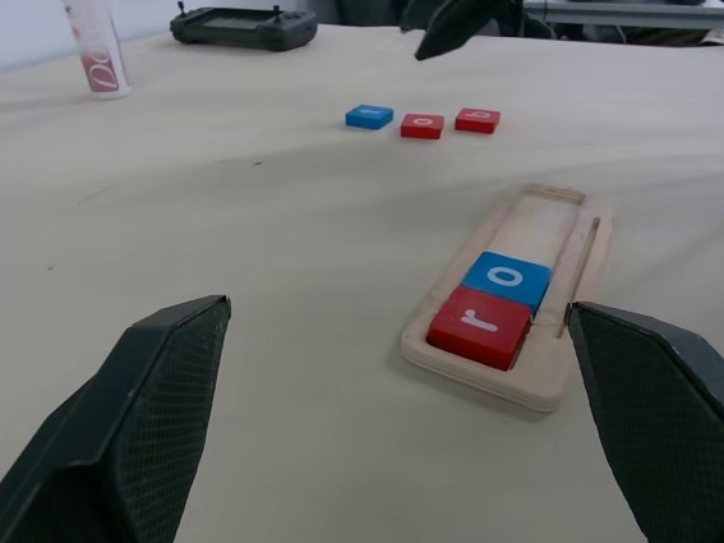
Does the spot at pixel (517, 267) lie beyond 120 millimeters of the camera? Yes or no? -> Yes
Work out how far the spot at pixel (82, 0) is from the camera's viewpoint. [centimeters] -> 43.2 centimeters
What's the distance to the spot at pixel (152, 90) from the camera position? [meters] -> 0.506 meters
